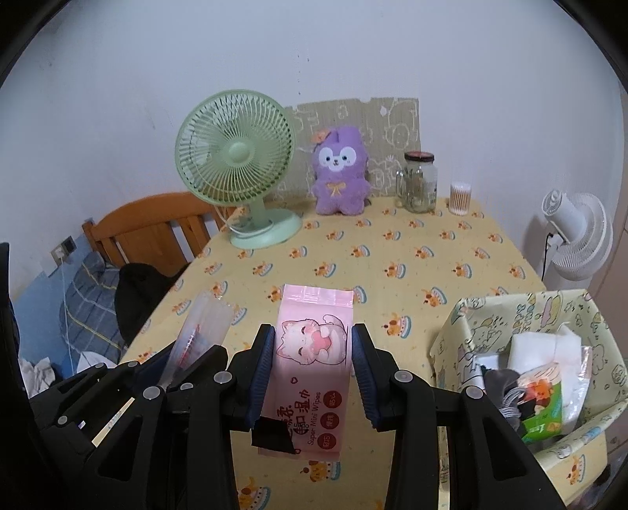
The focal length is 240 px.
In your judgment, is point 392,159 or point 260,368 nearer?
point 260,368

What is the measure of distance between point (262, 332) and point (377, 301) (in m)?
0.244

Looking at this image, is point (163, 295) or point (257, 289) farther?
point (163, 295)

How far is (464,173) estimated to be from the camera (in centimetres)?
53.8

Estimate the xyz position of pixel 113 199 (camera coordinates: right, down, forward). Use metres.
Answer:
(-0.845, -0.302, 0.739)

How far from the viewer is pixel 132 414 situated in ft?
0.164

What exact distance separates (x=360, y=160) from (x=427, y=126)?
221 mm

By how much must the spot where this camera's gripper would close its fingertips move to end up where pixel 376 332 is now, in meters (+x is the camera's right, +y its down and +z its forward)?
(0.078, 0.039, 0.155)

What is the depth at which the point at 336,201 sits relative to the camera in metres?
0.541

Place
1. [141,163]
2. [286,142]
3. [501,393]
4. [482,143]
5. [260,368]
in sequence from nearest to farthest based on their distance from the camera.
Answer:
[260,368] < [501,393] < [286,142] < [482,143] < [141,163]

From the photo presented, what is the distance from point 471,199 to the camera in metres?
0.574

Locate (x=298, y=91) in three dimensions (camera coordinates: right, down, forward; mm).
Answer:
(-34, -449, 488)

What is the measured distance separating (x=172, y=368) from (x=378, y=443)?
18.5 centimetres

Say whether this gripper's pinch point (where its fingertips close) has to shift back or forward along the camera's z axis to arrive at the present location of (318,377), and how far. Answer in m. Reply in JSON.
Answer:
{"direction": "back", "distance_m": 0.026}

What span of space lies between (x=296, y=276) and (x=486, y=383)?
319 millimetres

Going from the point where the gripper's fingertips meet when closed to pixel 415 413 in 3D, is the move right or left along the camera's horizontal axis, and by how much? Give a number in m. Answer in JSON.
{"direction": "right", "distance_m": 0.030}

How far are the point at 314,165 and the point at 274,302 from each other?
1.205 feet

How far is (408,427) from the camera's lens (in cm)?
5.3

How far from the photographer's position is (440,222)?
0.474 metres

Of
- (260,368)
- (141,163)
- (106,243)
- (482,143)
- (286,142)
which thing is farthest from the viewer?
(106,243)

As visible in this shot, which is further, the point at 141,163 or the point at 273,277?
the point at 141,163

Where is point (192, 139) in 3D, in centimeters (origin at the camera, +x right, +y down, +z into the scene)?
(-19.6, -21.4, 31.9)

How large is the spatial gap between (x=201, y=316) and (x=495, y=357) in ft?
0.934

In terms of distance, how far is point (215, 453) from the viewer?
0.045 meters

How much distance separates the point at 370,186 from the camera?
54.0cm

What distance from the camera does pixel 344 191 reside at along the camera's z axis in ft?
1.722

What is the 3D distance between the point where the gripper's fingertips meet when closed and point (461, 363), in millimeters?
113
